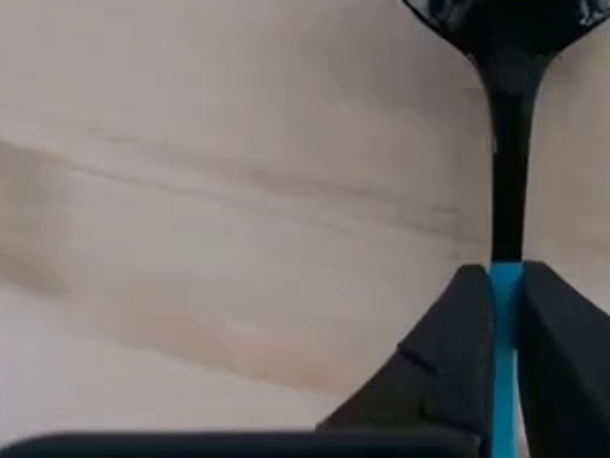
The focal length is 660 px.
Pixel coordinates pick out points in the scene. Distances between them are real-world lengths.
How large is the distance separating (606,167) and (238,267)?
2.75 inches

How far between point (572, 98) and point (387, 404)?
61 mm

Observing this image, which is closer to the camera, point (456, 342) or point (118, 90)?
point (456, 342)

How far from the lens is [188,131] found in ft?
0.400

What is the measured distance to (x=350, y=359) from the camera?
0.133m

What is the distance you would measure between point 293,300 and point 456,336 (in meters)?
0.057

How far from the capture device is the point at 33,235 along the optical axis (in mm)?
142

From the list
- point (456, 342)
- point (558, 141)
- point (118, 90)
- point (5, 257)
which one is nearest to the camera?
point (456, 342)

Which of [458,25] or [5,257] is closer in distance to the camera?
[458,25]

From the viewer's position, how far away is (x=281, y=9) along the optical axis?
107 mm

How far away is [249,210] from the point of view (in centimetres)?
12.5

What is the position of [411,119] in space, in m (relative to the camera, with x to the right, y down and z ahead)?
(0.018, -0.018, 0.108)

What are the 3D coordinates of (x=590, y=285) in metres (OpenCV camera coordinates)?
(0.050, 0.010, 0.111)

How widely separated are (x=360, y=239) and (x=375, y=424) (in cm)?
6.3

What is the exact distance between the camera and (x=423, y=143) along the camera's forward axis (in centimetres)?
11.0

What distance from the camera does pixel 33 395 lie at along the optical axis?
161mm

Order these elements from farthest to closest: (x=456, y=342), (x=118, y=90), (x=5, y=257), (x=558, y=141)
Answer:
1. (x=5, y=257)
2. (x=118, y=90)
3. (x=558, y=141)
4. (x=456, y=342)

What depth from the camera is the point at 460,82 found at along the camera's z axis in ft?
0.339

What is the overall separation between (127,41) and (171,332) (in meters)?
0.058

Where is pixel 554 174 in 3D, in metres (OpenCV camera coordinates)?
(0.041, -0.009, 0.105)

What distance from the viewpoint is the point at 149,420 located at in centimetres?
15.5

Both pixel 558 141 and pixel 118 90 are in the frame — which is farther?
pixel 118 90

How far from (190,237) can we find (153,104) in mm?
26
